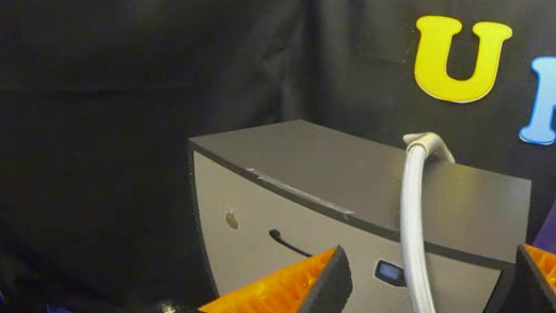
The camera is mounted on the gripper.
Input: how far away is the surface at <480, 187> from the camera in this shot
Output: 47.4 centimetres.
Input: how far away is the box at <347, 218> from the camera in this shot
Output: 38.2 centimetres.
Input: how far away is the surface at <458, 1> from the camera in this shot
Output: 91.3 centimetres.
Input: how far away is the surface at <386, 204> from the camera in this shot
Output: 41.4 centimetres.
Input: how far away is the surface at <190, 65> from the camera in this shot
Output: 97.7 centimetres.
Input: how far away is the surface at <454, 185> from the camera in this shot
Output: 49.1 centimetres.
